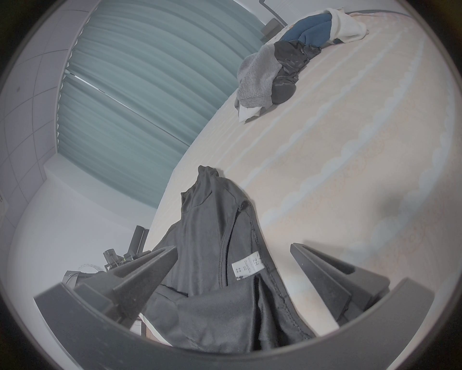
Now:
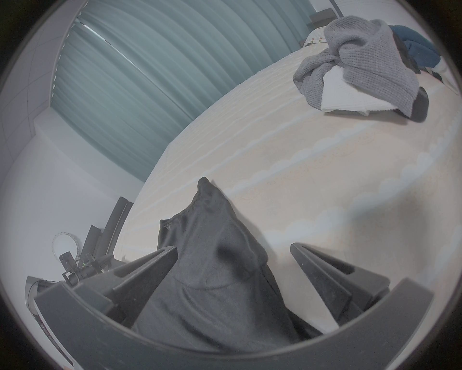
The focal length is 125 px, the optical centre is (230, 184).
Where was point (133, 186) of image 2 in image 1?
[147, 215]
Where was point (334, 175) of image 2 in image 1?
[239, 148]
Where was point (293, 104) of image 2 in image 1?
[236, 122]
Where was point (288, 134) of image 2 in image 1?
[230, 139]
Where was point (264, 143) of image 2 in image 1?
[222, 147]
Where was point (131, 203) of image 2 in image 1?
[148, 229]
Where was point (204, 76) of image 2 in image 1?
[190, 109]
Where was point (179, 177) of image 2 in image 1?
[185, 182]
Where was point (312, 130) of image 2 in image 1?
[238, 133]
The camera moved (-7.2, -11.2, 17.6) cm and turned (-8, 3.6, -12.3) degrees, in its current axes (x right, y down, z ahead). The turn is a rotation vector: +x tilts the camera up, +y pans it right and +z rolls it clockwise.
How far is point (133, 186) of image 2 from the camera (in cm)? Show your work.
In image 1: (147, 215)
Lens distortion: too large to triangulate
Estimated depth ≈ 188.9 cm
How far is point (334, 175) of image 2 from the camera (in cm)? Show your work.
In image 1: (239, 148)
Lens distortion: too large to triangulate
Estimated depth ≈ 9.6 cm
